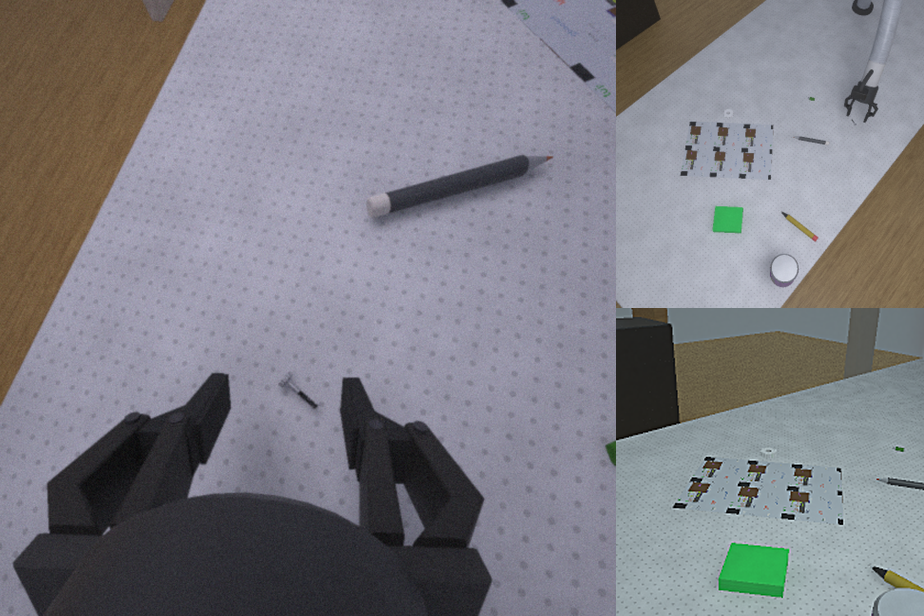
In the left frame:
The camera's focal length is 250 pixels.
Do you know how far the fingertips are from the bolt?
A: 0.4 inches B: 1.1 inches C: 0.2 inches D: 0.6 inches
B
